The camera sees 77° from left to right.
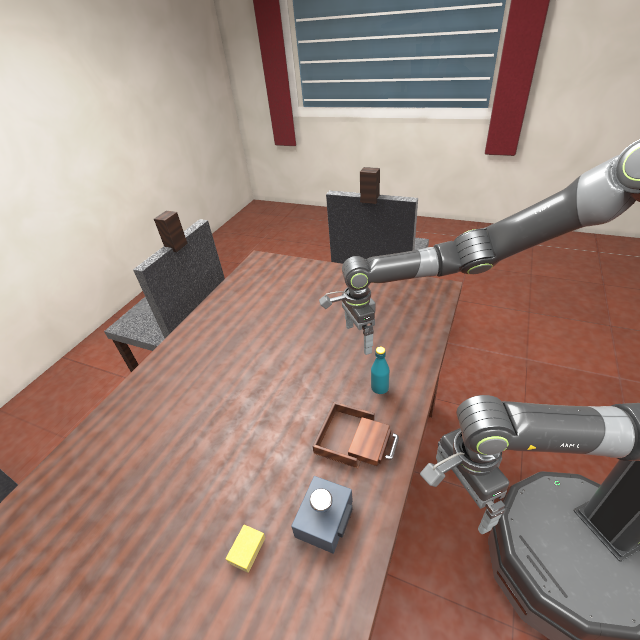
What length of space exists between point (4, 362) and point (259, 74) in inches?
118.10

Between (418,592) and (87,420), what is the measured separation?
1319mm

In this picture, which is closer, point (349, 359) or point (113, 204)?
point (349, 359)

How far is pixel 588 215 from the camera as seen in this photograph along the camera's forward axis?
2.533 ft

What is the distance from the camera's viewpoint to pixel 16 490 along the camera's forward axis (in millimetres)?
1093

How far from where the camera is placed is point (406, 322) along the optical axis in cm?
148.1

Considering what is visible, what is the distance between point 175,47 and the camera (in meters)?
3.04

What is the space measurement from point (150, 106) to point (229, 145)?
0.99m

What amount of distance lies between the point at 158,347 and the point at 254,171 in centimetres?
315.6

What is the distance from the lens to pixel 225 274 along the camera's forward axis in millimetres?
3280

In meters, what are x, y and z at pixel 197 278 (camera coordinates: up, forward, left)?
(0.196, 1.892, 0.580)

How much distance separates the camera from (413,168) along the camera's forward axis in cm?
351.8

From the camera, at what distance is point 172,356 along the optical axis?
1.45 m

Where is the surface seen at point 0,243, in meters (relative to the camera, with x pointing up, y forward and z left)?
(0.422, 2.203, 1.761)

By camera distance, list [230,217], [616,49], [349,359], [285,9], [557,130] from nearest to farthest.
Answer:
1. [349,359]
2. [616,49]
3. [557,130]
4. [285,9]
5. [230,217]

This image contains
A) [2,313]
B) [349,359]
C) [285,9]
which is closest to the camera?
[349,359]

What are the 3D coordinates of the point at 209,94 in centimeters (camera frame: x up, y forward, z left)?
(195.6, 346.8, 95.9)

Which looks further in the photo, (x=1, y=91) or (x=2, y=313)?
(x=2, y=313)

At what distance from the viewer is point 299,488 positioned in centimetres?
102.8

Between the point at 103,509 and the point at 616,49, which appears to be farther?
the point at 616,49

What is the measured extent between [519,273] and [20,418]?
11.080ft

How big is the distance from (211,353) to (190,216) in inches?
96.82

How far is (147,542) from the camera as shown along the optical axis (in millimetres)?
958
